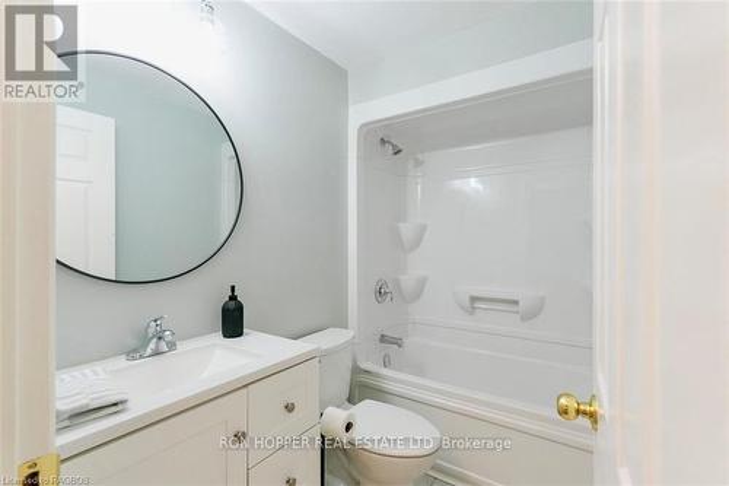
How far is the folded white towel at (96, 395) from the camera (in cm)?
76.4
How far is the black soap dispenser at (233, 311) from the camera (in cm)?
134.9
